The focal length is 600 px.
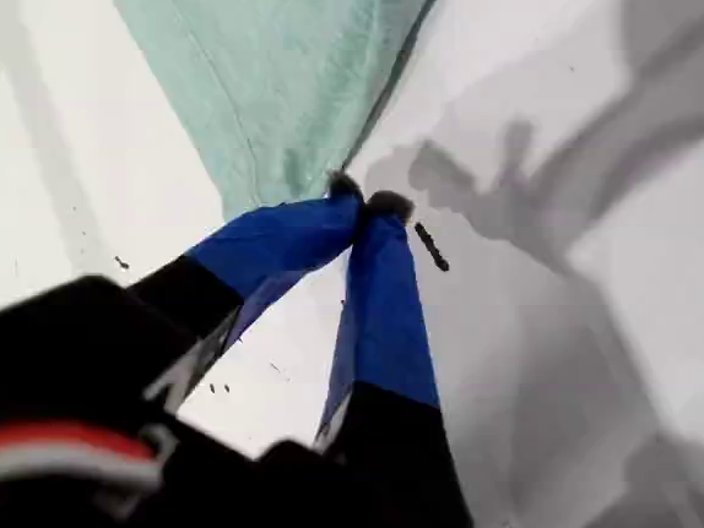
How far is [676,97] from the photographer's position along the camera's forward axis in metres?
0.106

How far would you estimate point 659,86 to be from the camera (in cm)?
10.7

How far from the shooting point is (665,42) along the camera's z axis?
0.105 meters

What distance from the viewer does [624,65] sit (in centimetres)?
10.9

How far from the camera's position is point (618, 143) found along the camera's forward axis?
0.113 meters

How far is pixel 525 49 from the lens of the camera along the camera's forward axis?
11.9cm

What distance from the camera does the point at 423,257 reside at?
0.147m

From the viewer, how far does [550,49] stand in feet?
0.381
